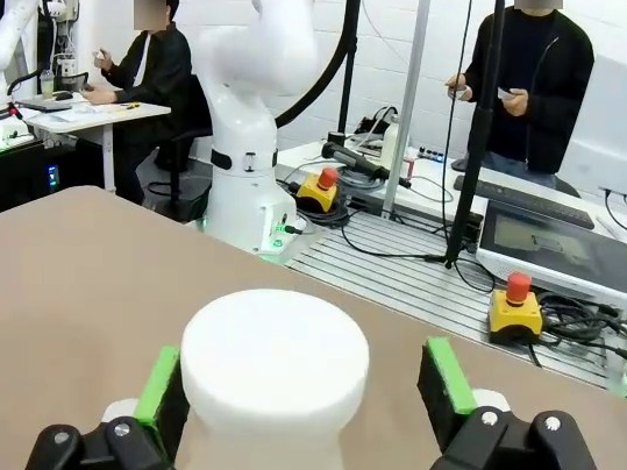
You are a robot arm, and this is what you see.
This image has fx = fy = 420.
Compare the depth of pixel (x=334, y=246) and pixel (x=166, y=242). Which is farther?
Pixel (x=334, y=246)
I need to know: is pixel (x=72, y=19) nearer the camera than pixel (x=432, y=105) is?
No
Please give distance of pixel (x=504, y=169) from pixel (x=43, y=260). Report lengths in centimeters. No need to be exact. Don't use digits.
One hundred forty-five centimetres
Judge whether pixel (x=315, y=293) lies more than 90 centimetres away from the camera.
No
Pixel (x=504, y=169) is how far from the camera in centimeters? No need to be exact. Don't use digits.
One hundred forty-two centimetres
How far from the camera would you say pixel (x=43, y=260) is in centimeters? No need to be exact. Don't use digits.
Forty-three centimetres
